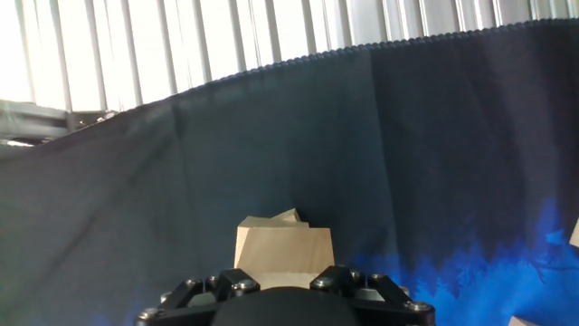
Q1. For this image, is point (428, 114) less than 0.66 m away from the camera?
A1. yes

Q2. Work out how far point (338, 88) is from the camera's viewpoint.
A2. 44 cm

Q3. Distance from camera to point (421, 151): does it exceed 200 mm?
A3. yes

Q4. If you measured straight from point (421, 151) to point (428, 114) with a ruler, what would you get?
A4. 4 cm

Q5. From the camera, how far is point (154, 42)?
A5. 45 cm

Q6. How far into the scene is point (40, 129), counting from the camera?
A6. 38 cm

